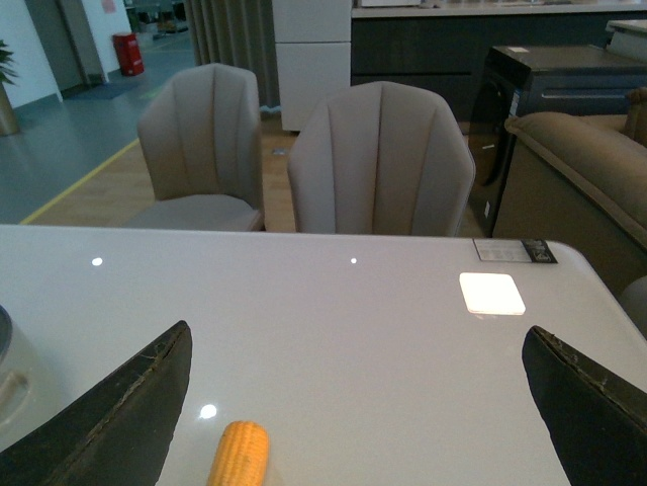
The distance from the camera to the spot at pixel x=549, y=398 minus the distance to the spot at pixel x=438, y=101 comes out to -0.915m.
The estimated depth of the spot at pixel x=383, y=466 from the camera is 0.423m.
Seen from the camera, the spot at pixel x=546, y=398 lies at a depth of 0.088m.
